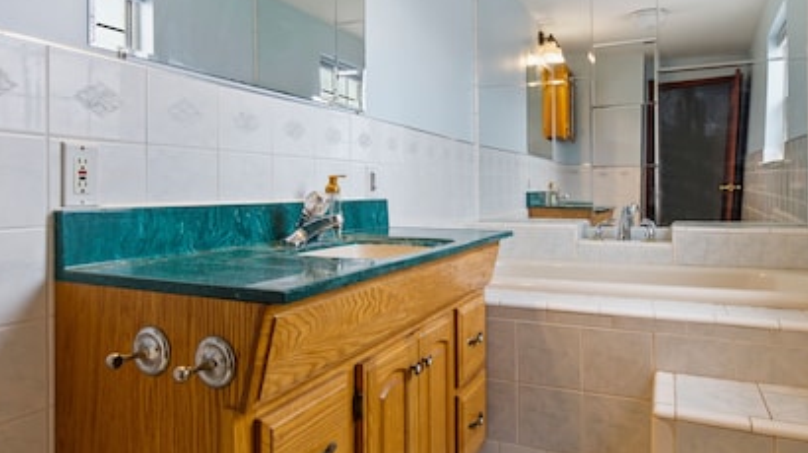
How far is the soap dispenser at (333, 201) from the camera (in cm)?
171.2
